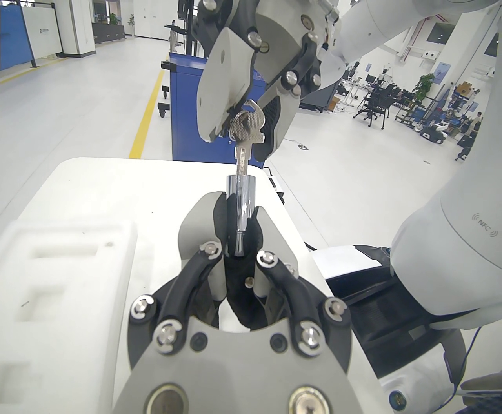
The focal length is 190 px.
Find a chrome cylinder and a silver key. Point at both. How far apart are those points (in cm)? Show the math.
Chrome cylinder: at (239, 186), depth ≈ 11.6 cm
Silver key: at (244, 127), depth ≈ 11.6 cm
Offset in the image plane ≈ 3.7 cm
Depth offset = 11.6 - 11.6 = 0.0 cm
Distance = sqrt(offset in the image plane^2 + depth offset^2) = sqrt(3.7^2 + 0.0^2) = 3.7 cm
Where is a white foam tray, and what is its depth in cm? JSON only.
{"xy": [65, 275], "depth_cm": 26.1}
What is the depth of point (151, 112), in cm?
238.4
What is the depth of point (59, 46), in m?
3.645
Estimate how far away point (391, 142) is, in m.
3.758
